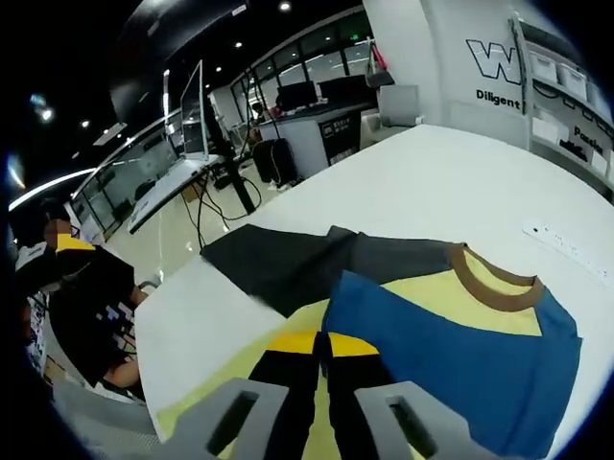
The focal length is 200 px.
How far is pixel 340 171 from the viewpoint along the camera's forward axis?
0.459 m

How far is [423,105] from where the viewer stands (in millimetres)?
1588

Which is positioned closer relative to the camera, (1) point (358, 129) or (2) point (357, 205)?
(2) point (357, 205)

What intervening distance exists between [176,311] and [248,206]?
48.4cm

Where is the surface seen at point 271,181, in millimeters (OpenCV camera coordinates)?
(-564, -701, 2307)

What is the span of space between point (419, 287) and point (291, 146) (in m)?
2.243

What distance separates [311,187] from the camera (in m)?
0.426

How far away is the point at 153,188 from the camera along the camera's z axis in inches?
18.52

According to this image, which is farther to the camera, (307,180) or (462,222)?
(307,180)

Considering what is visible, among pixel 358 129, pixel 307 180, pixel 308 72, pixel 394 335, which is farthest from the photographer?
pixel 308 72

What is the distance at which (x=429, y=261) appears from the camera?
211 millimetres

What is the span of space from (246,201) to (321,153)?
146.9 centimetres

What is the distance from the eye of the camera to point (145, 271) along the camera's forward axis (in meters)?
1.823

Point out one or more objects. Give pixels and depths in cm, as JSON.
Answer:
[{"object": "brown collar", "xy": [484, 278], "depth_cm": 16.6}, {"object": "blue sleeve", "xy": [460, 345], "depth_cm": 12.1}]

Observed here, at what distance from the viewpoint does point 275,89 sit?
380.9 centimetres

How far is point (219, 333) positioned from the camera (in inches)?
8.02

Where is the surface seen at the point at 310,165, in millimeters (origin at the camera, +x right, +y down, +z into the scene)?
(-85, -815, 2098)

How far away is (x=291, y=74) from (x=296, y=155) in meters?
2.911
